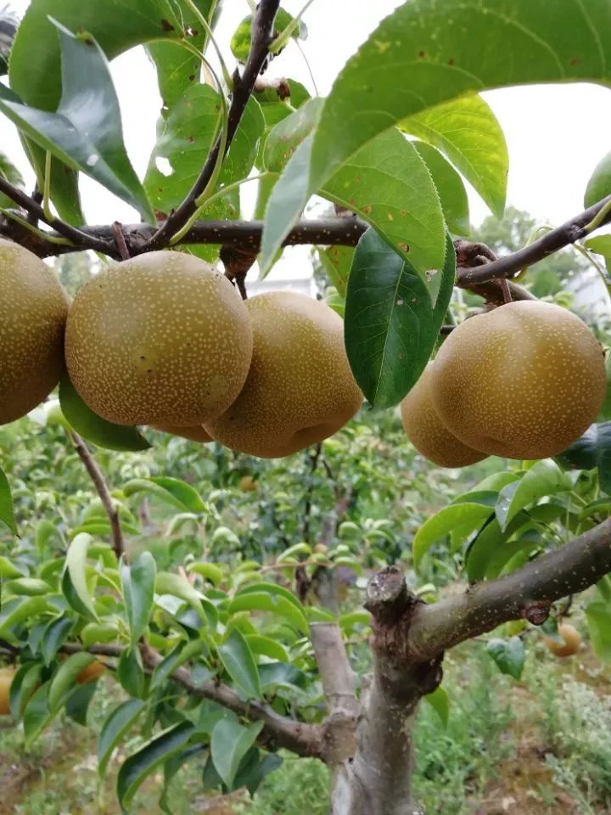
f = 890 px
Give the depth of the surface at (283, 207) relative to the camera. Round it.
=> It's 0.32 meters away.
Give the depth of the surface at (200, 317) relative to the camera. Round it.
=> It's 0.42 meters away.
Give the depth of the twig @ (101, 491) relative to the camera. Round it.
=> It's 0.76 meters away.
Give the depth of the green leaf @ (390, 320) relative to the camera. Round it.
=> It's 0.45 meters away.
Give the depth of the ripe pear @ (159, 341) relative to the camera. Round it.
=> It's 0.41 meters away.
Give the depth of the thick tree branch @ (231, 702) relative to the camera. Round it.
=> It's 0.77 meters away.
